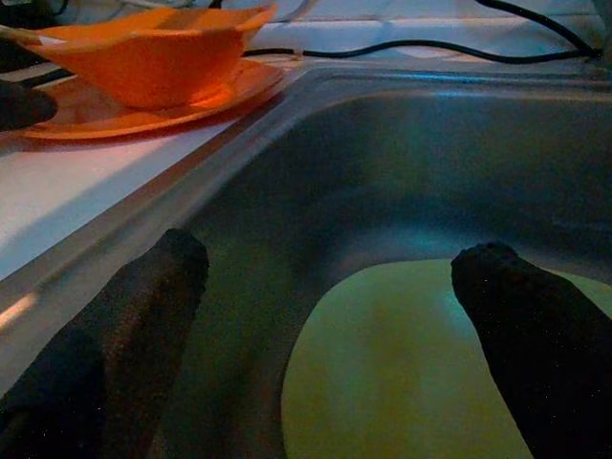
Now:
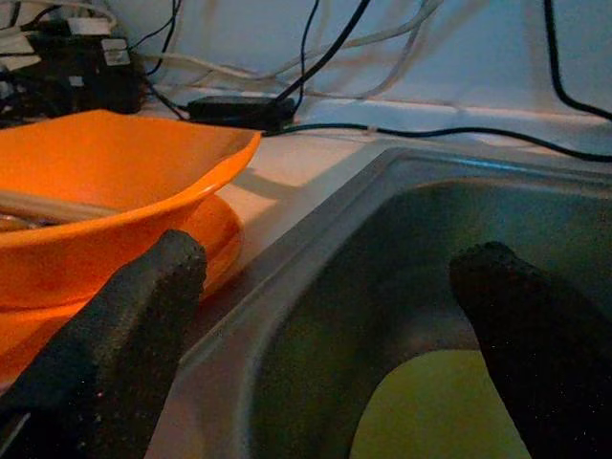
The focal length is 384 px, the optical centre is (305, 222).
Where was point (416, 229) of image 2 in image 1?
[340, 147]
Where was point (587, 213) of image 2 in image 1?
[505, 116]
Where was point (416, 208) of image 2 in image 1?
[338, 126]
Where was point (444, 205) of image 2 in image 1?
[367, 121]
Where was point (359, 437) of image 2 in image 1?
[297, 352]
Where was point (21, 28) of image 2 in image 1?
out of view
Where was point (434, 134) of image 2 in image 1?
[362, 52]
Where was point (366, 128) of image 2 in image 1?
[292, 52]
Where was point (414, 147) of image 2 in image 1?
[340, 67]
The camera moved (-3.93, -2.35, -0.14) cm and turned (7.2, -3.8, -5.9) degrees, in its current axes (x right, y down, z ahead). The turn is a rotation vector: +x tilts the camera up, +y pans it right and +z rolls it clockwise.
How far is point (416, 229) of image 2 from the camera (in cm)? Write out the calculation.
In image 1: (340, 147)
Lens distortion: small
With the camera's turn undone = (340, 147) rotated by (-7.2, 3.8, 5.9) degrees = (370, 201)
Parallax in x = 370 − 416 = -46 px
Pixels from centre = 370 − 305 = 65 px
Depth = (focal length × move right − pixels from centre × move ahead) / parallax = (384 × (-3.93) − 65 × (-0.14)) / (-46) = (-1509.12 − (-9.1)) / (-46) = -1500.02 / (-46) = 32.6 cm
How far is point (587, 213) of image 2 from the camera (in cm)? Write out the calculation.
In image 1: (505, 116)
Lens distortion: small
With the camera's turn undone = (505, 116) rotated by (-7.2, 3.8, 5.9) degrees = (541, 186)
Parallax in x = 541 − 587 = -46 px
Pixels from centre = 541 − 305 = 236 px
Depth = (focal length × move right − pixels from centre × move ahead) / parallax = (384 × (-3.93) − 236 × (-0.14)) / (-46) = (-1509.12 − (-33.04)) / (-46) = -1476.08 / (-46) = 32.1 cm
